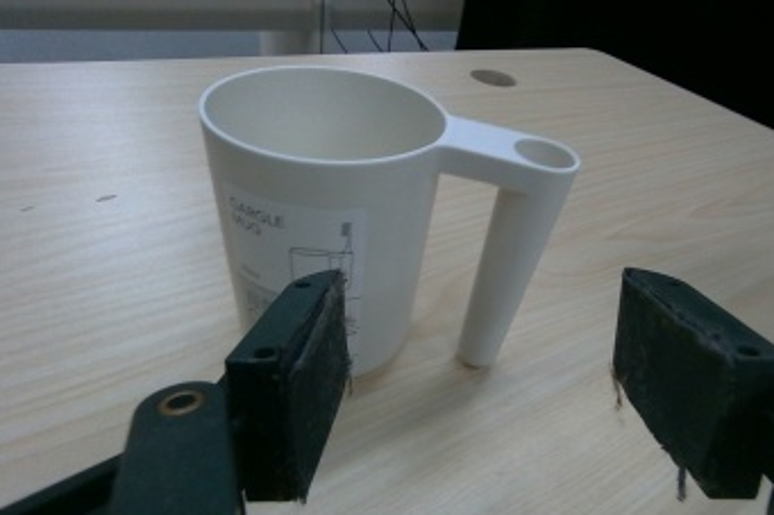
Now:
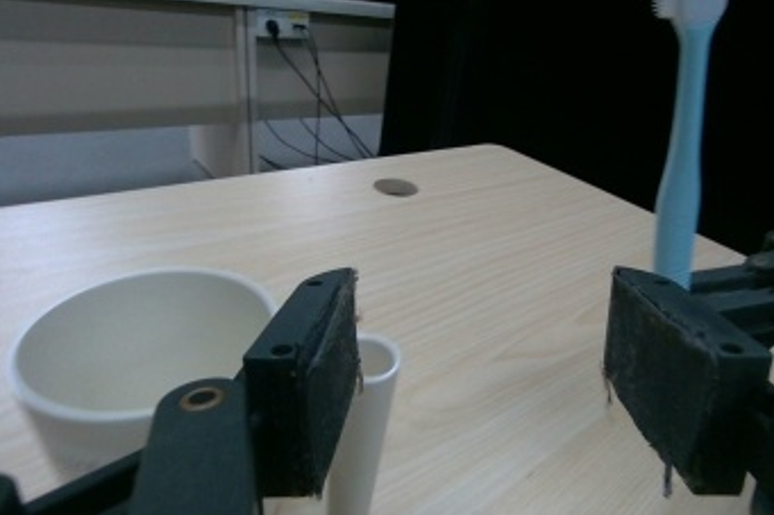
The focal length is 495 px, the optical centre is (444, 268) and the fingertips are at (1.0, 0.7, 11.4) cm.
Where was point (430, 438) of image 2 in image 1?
[550, 296]
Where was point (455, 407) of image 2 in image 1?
[573, 273]
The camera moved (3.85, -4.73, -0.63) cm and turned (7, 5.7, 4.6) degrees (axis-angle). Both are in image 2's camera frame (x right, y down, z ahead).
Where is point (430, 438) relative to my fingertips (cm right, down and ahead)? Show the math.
Match in image 1: (550, 296)
Lens distortion: small
Corrected for the turn = (550, 296) rotated by (-7, -5.7, -4.6) degrees = (505, 350)
Parallax in y = 350 − 438 = -88 px
Pixels from centre = 350 − 268 = 82 px
Depth = (focal length × move down − pixels from centre × move ahead) ÷ parallax = (495 × (-4.73) − 82 × (-0.63)) ÷ (-88) = (-2341.35 − (-51.66)) ÷ (-88) = -2289.69 ÷ (-88) = 26.0 cm
Right of the camera = (x − centre x) × depth ÷ focal length = (430 − 444) × 26.0 ÷ 495 = -0.7 cm
Down from the camera = (y − centre y) × depth ÷ focal length = (438 − 268) × 26.0 ÷ 495 = 8.9 cm
Offset = (right, down, depth) − fingertips = (-0.7, 8.9, 26.0) − (1.0, 0.7, 11.4) = (-1.7, 8.2, 14.6) cm
Between the fingers? no
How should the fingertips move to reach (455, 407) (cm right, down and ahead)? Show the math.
Match in image 1: (573, 273)
Lens distortion: small
Corrected for the turn = (573, 273) rotated by (-7, -5.7, -4.6) degrees = (525, 325)
Parallax in y = 325 − 407 = -82 px
Pixels from centre = 325 − 268 = 57 px
Depth = (focal length × move down − pixels from centre × move ahead) ÷ parallax = (495 × (-4.73) − 57 × (-0.63)) ÷ (-82) = (-2341.35 − (-35.91)) ÷ (-82) = -2305.44 ÷ (-82) = 28.1 cm
Right of the camera = (x − centre x) × depth ÷ focal length = (455 − 444) × 28.1 ÷ 495 = 0.6 cm
Down from the camera = (y − centre y) × depth ÷ focal length = (407 − 268) × 28.1 ÷ 495 = 7.9 cm
Offset = (right, down, depth) − fingertips = (0.6, 7.9, 28.1) − (1.0, 0.7, 11.4) = (-0.4, 7.2, 16.7) cm
Between the fingers? no
